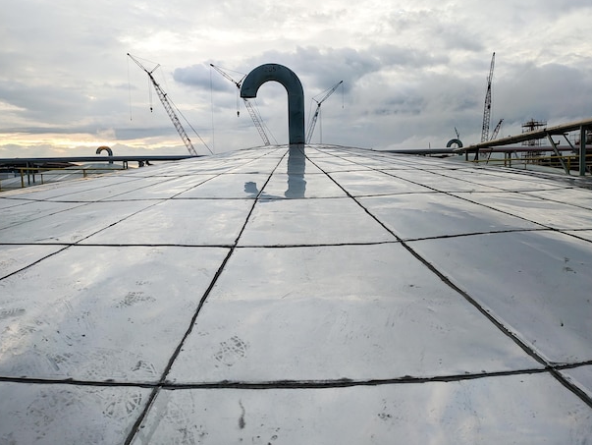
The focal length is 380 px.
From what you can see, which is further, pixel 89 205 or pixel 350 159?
pixel 350 159

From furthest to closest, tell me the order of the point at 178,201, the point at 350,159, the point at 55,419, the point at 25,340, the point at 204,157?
1. the point at 204,157
2. the point at 350,159
3. the point at 178,201
4. the point at 25,340
5. the point at 55,419

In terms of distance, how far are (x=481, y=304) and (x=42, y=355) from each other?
2628 millimetres

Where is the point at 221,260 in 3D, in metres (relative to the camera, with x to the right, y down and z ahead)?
(-0.64, 0.33, 3.27)

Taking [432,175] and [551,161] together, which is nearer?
[432,175]

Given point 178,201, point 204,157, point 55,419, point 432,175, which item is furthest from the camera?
point 204,157

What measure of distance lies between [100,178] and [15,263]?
717 cm

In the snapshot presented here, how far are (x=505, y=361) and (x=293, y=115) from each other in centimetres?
1555

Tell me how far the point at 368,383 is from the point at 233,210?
11.7 feet

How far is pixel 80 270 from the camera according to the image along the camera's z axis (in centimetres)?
312

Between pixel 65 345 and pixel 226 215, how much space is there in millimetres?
2815

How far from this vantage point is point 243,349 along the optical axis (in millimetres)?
2076

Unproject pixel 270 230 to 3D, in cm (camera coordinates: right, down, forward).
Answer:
(-28, 8, 411)

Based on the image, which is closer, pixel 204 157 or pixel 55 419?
pixel 55 419

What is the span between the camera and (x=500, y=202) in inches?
213

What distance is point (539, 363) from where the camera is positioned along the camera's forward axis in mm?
1925

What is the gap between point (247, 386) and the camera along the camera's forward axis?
1797 millimetres

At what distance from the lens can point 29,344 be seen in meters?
2.14

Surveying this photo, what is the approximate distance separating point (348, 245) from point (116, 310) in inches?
80.4

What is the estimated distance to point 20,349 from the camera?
2.10 metres

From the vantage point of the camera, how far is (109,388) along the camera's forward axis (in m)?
1.80

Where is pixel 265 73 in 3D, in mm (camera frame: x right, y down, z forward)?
(-1308, -6399, 16312)

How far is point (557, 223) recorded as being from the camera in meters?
4.32
